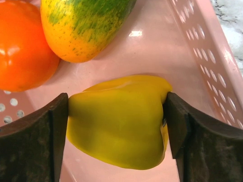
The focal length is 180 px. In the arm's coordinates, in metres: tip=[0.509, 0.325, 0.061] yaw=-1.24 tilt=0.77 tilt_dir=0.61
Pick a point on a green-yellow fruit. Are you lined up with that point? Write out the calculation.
Green-yellow fruit: pixel (87, 8)
Spot straight below the gripper: (119, 96)
Gap right in the picture ≈ -0.014 m
Gap up in the picture ≈ 0.067 m
Picture right, in the arm's axes = (cos(yaw), sin(yaw)) = (cos(-1.24), sin(-1.24)) = (0.325, -0.946)
Picture up, in the arm's axes = (-sin(yaw), cos(yaw)) = (0.946, 0.325)
Move = gap right · picture right + gap up · picture up = -0.014 · (0.325, -0.946) + 0.067 · (0.946, 0.325) = (0.059, 0.035) m
Target = tip + move = (0.509, 0.325) + (0.059, 0.035) = (0.568, 0.360) m
Distance to move = √(0.059² + 0.035²) = 0.069 m
Lined up (within 0.02 m)? 0.069 ≥ 0.02, so no
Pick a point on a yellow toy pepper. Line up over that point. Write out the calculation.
Yellow toy pepper: pixel (117, 123)
Spot straight below the gripper: (119, 96)
Gap right in the picture ≈ 0.009 m
Gap up in the picture ≈ -0.006 m
Picture right, in the arm's axes = (cos(yaw), sin(yaw)) = (cos(-1.24), sin(-1.24)) = (0.325, -0.946)
Picture up, in the arm's axes = (-sin(yaw), cos(yaw)) = (0.946, 0.325)
Move = gap right · picture right + gap up · picture up = 0.009 · (0.325, -0.946) + (-0.006) · (0.946, 0.325) = (-0.003, -0.010) m
Target = tip + move = (0.509, 0.325) + (-0.003, -0.010) = (0.506, 0.315) m
Distance to move = √((-0.003)² + (-0.010)²) = 0.010 m
Lined up before the move (within 0.02 m)? 0.010 < 0.02, so yes
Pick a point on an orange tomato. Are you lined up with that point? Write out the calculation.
Orange tomato: pixel (13, 51)
Spot straight below the gripper: (119, 96)
Gap right in the picture ≈ -0.089 m
Gap up in the picture ≈ 0.038 m
Picture right, in the arm's axes = (cos(yaw), sin(yaw)) = (cos(-1.24), sin(-1.24)) = (0.325, -0.946)
Picture up, in the arm's axes = (-sin(yaw), cos(yaw)) = (0.946, 0.325)
Move = gap right · picture right + gap up · picture up = -0.089 · (0.325, -0.946) + 0.038 · (0.946, 0.325) = (0.007, 0.097) m
Target = tip + move = (0.509, 0.325) + (0.007, 0.097) = (0.516, 0.422) m
Distance to move = √(0.007² + 0.097²) = 0.097 m
Lined up (within 0.02 m)? 0.097 ≥ 0.02, so no
